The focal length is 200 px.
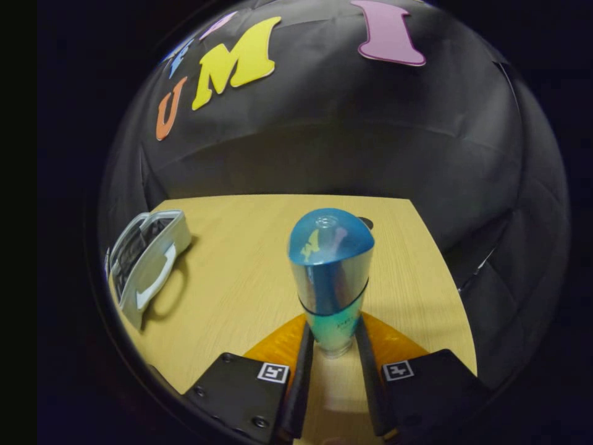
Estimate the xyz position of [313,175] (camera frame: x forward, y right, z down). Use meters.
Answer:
(0.574, 0.046, -0.157)

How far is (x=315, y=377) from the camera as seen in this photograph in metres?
0.142

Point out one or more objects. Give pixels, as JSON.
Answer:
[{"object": "bottle", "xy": [329, 278]}]

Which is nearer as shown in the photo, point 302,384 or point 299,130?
point 302,384

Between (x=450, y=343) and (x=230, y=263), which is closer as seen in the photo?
(x=450, y=343)

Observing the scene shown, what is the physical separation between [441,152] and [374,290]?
469 mm

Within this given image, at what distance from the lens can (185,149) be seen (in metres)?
0.605

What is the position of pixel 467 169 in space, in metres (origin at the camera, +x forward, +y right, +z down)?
(0.412, 0.475, -0.196)

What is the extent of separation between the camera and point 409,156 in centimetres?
46.0

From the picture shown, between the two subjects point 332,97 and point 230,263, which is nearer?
point 230,263

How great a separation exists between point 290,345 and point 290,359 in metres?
0.014

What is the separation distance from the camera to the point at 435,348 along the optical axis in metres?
0.140

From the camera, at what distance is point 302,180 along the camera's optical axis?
23.25 inches

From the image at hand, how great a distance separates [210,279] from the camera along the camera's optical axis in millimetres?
301

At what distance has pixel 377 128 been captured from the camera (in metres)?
0.447

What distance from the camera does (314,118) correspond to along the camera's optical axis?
48.0 cm

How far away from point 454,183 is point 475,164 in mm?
101

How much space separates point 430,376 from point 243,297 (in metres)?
0.256
